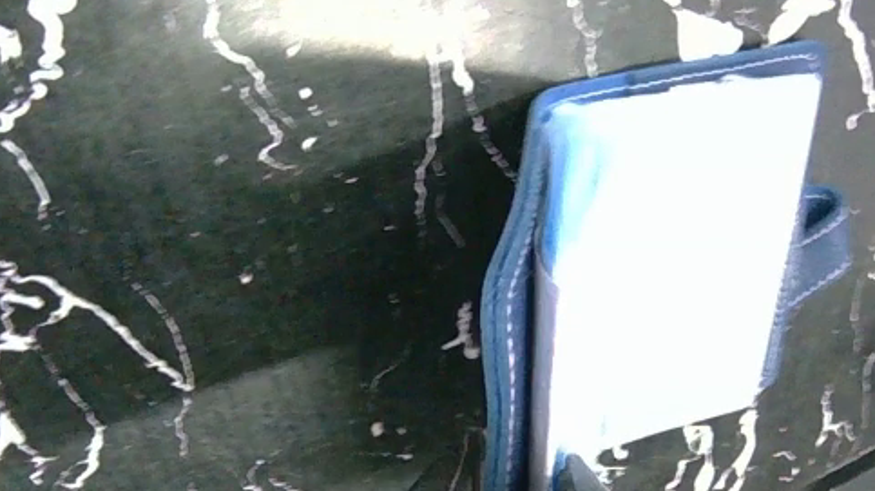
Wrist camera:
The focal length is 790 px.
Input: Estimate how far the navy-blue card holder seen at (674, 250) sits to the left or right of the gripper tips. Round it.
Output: The side-to-side move that centers the gripper on the navy-blue card holder seen at (674, 250) is 4 cm right.
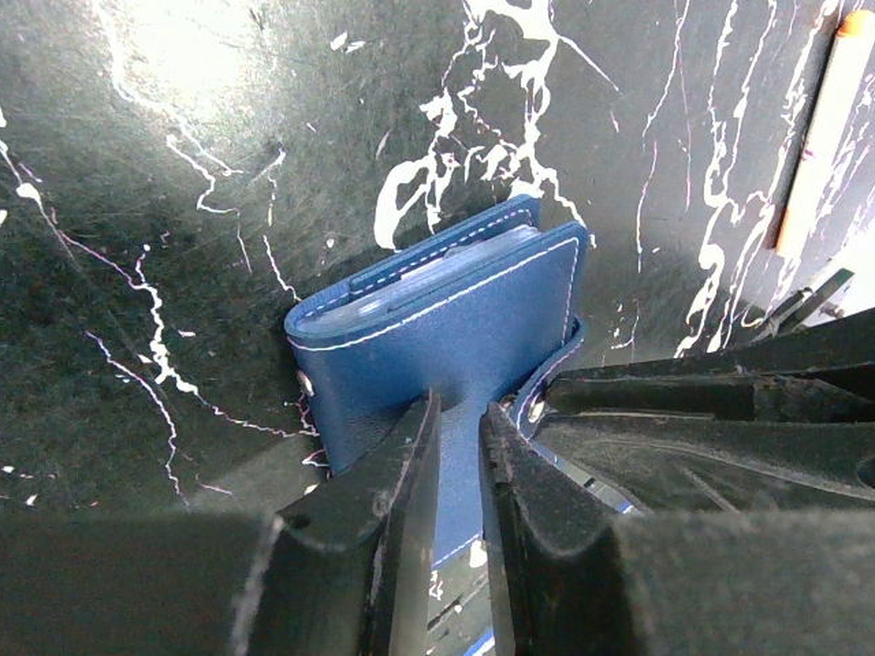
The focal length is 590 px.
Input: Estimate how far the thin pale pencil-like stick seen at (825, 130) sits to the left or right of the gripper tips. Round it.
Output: The side-to-side move that centers the gripper on the thin pale pencil-like stick seen at (825, 130) is 16 cm right.
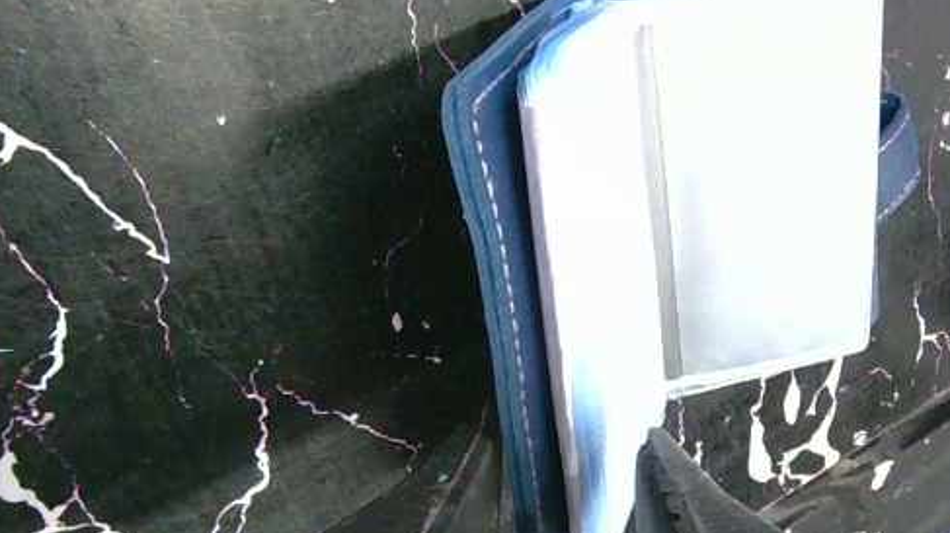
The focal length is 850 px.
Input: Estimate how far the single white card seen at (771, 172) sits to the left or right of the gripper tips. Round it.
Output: The side-to-side move that centers the gripper on the single white card seen at (771, 172) is 5 cm right.
